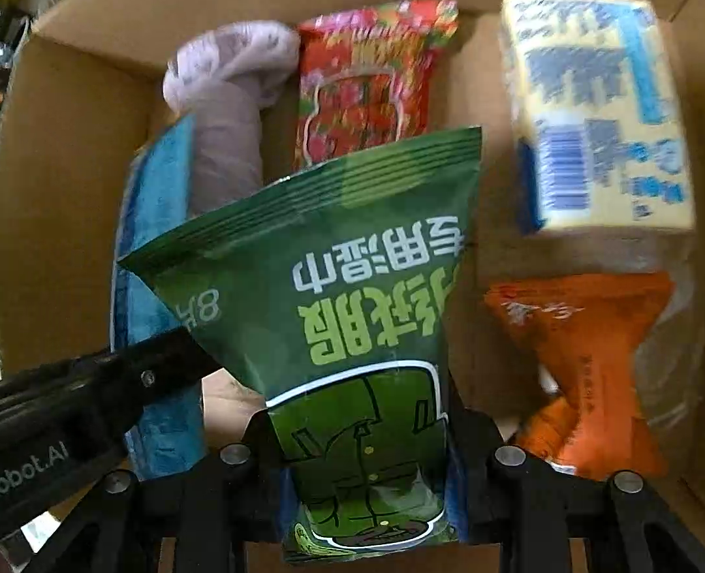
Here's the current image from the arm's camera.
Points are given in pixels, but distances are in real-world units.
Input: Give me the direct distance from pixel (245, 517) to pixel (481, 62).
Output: About 19.9 cm, straight-line.
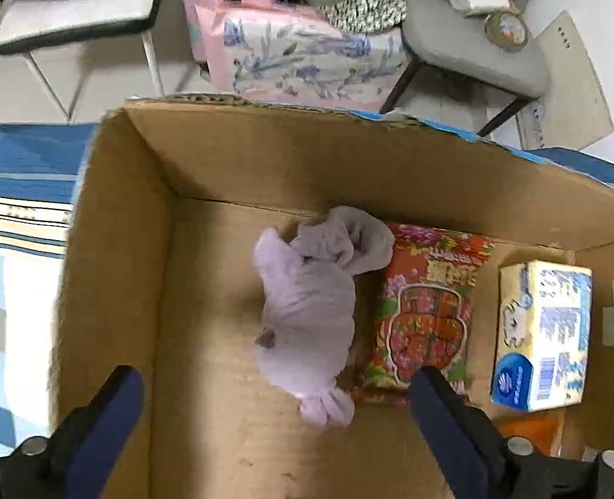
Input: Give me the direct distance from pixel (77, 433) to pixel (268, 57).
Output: About 87.4 cm, straight-line.
